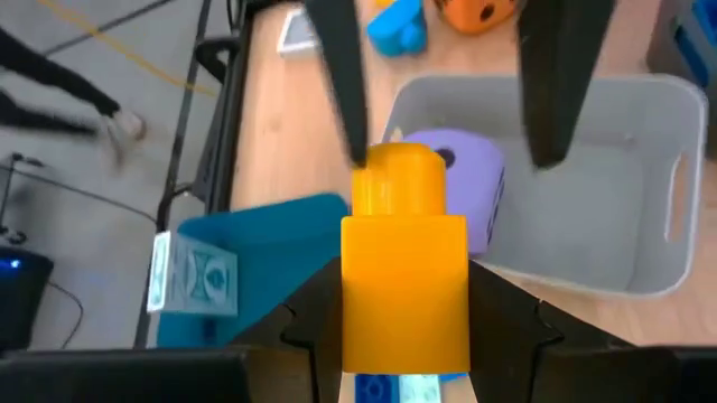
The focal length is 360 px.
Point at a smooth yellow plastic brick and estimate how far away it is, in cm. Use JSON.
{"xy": [404, 269], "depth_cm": 8.6}
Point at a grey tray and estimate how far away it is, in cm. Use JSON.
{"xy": [627, 202], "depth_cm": 27.3}
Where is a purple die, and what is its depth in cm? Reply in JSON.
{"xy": [465, 184], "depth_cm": 24.2}
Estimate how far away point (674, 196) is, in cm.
23.2
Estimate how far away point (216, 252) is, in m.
0.362
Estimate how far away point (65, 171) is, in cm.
216.0
